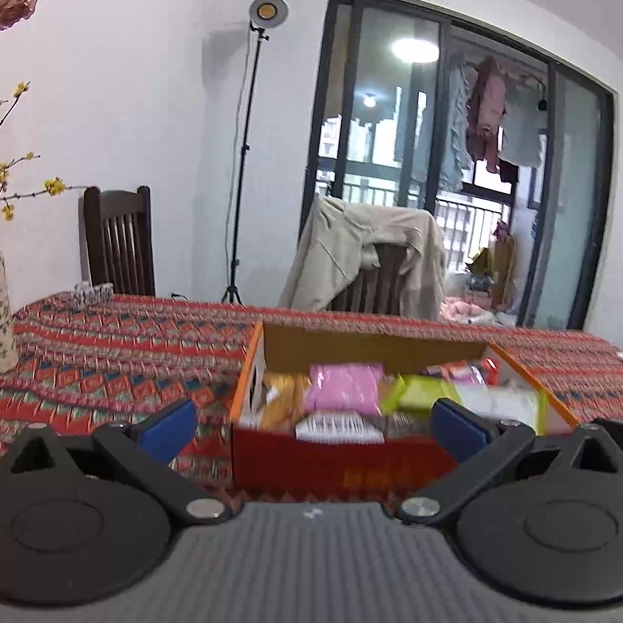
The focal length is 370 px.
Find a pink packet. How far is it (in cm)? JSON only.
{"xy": [345, 389], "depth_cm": 32.9}
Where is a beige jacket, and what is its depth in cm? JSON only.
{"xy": [362, 254], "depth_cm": 127.0}
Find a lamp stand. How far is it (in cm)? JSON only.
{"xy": [239, 180], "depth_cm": 165.6}
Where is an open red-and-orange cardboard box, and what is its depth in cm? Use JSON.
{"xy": [343, 463], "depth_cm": 26.4}
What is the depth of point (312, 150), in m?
1.923
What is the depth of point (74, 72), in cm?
55.1
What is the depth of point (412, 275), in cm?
127.1
